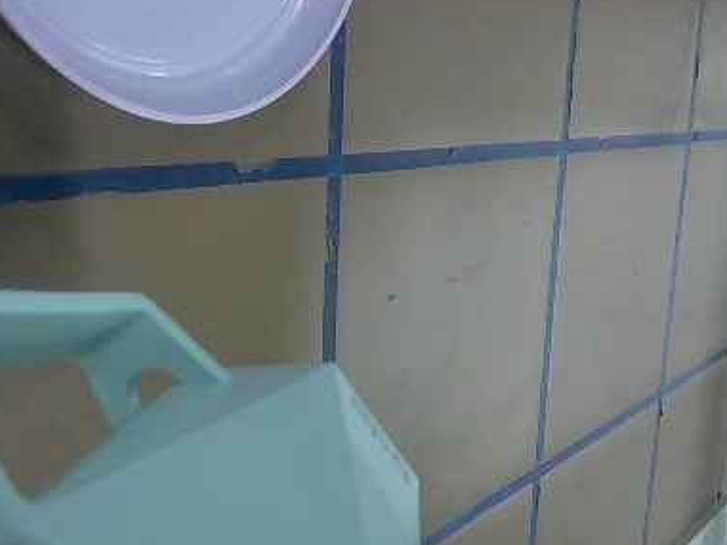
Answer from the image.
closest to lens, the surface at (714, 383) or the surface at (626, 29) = the surface at (626, 29)
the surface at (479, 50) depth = 0.52 metres
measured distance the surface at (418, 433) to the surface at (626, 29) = 0.35 metres
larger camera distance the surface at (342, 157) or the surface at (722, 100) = the surface at (722, 100)
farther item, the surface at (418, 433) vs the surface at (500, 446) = the surface at (500, 446)
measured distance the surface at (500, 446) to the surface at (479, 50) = 0.27 metres
